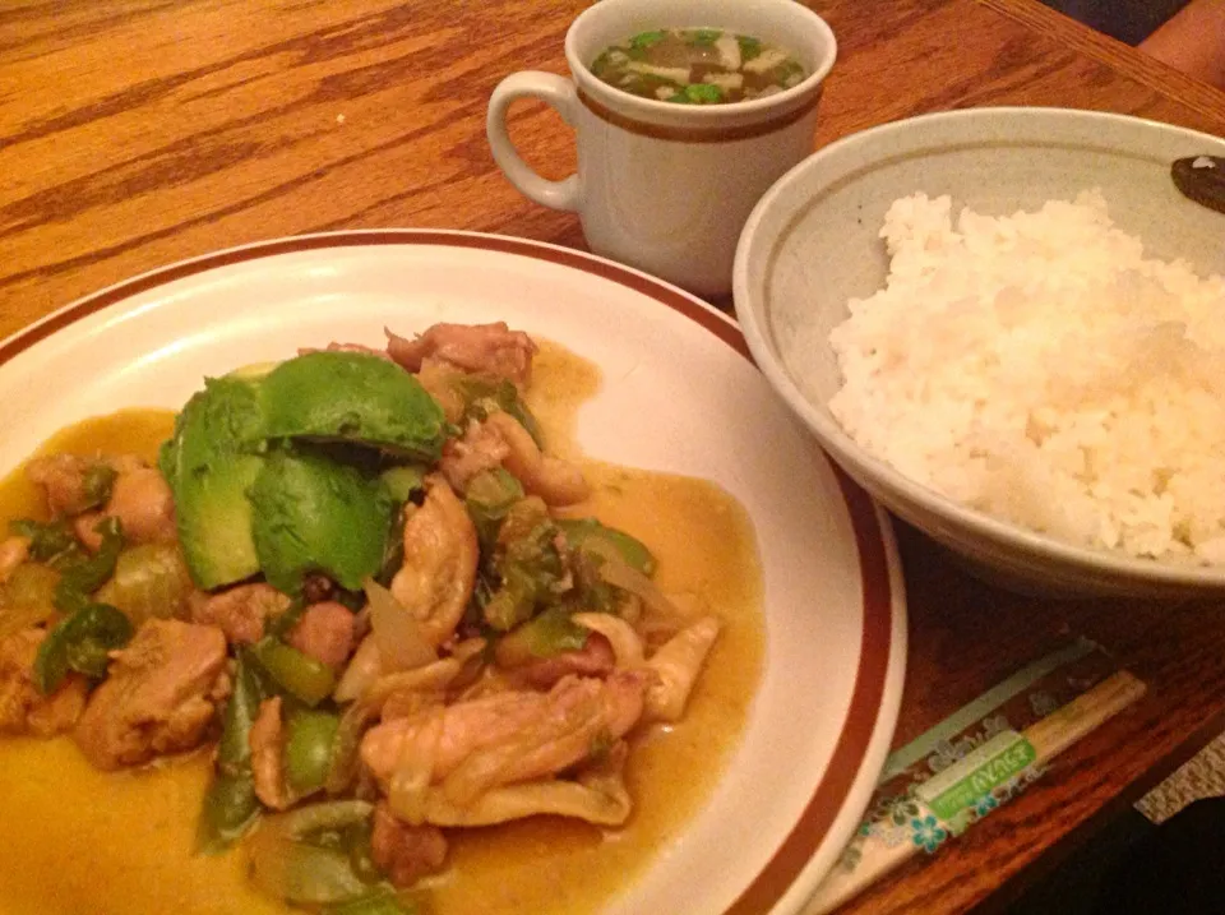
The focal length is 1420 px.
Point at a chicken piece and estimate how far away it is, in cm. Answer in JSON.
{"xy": [507, 733], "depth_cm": 37.7}
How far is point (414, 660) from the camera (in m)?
0.394
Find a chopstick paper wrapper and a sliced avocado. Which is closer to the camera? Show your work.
Chopstick paper wrapper: at (970, 786), depth ≈ 36.2 cm
Sliced avocado: at (217, 479), depth ≈ 41.2 cm
Compare the depths: 36.2 < 41.2
Closer to the camera: chopstick paper wrapper
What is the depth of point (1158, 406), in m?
0.405
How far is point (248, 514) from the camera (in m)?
0.408
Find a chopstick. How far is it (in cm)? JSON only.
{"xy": [929, 805], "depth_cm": 35.8}
